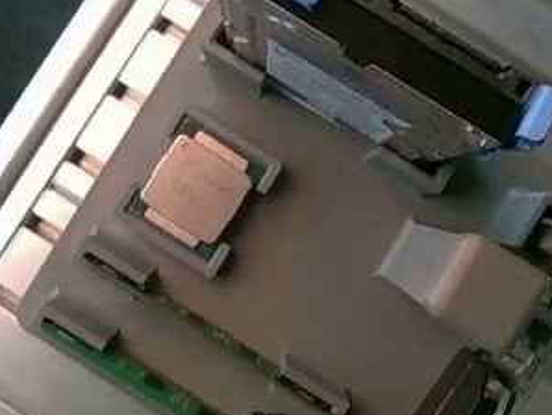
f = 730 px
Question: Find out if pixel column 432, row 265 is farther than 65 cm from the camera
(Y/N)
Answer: N.

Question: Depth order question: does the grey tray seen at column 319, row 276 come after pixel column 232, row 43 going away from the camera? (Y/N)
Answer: Y.

